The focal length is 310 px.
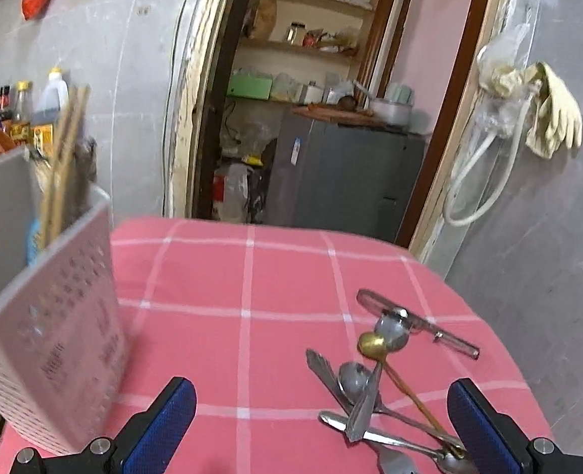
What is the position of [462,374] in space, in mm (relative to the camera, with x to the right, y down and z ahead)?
(158, 123, 235)

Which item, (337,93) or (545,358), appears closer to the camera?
(545,358)

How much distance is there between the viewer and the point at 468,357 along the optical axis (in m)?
0.259

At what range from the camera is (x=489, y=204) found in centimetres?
71.4

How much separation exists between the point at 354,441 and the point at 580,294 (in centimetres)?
61.9

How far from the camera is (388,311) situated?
307 mm

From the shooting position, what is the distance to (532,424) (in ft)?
0.595

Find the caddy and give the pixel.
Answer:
(25, 305)

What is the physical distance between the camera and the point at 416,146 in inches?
44.73

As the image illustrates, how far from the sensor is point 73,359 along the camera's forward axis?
129mm

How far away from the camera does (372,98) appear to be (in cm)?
120.6

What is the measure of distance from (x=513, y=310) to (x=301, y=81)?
1773mm

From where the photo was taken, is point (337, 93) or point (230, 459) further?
point (337, 93)

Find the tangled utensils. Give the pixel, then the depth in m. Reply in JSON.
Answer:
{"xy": [371, 395], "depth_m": 0.210}

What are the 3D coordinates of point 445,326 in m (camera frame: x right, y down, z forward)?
(0.170, 0.095, 0.301)

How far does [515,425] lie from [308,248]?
32.7 cm

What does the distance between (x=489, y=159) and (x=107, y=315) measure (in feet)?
2.947

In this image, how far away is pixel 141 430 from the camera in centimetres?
6.9

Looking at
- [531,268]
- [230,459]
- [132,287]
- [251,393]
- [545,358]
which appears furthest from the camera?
[531,268]
